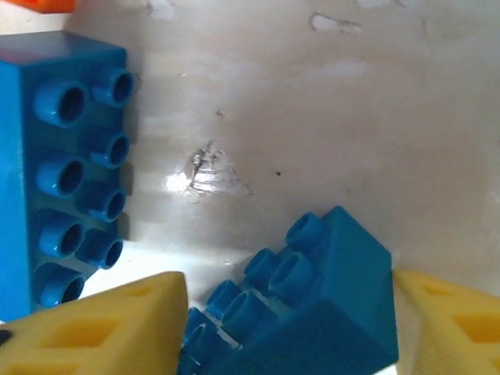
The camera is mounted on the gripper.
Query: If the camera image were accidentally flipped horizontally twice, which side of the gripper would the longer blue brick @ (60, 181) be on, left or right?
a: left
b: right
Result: a
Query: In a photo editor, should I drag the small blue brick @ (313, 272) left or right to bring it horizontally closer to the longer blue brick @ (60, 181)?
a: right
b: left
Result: b
